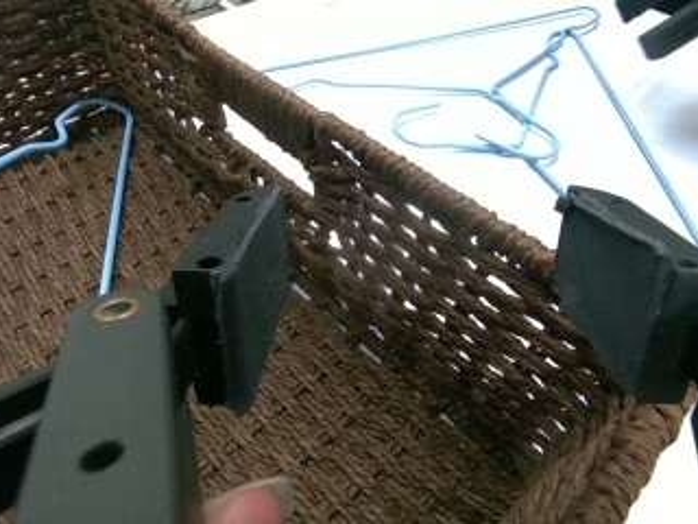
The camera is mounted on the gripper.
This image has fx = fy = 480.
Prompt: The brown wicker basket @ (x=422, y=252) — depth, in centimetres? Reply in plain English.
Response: 17 cm.

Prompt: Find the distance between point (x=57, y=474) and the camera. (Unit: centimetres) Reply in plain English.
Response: 5 cm from the camera.

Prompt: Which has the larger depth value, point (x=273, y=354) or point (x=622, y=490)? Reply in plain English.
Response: The more distant is point (x=273, y=354).

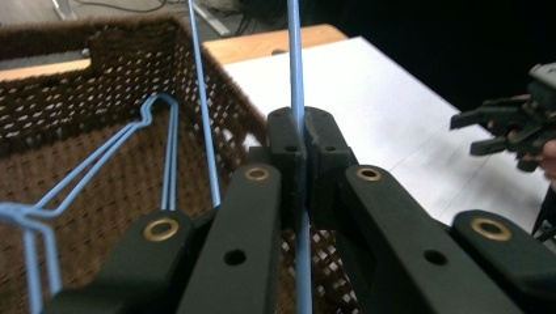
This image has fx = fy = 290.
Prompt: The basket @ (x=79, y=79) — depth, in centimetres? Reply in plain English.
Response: 29 cm.

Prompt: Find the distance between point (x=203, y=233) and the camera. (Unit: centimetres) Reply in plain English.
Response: 7 cm from the camera.

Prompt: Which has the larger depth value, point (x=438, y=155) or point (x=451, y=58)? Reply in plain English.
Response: The more distant is point (x=451, y=58).

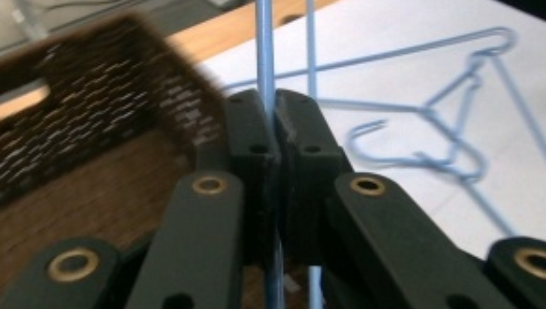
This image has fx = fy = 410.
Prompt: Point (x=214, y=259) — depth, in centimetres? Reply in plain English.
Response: 6 cm.

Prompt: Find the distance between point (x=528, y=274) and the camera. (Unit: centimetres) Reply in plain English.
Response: 6 cm from the camera.

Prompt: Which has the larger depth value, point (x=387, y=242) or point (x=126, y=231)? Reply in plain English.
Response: The more distant is point (x=126, y=231).

